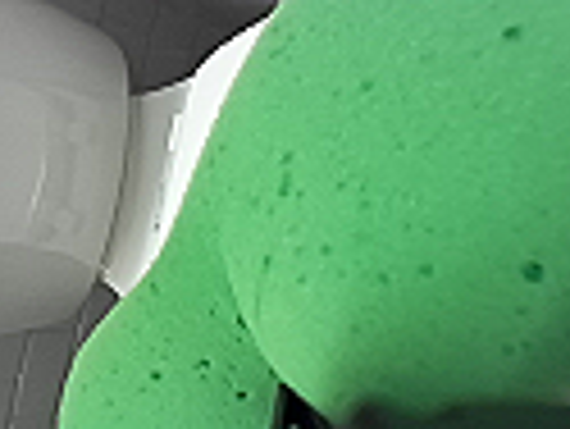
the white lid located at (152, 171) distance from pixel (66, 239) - 4 inches
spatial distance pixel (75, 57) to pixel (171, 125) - 4 inches
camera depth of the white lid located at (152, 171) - 16 inches
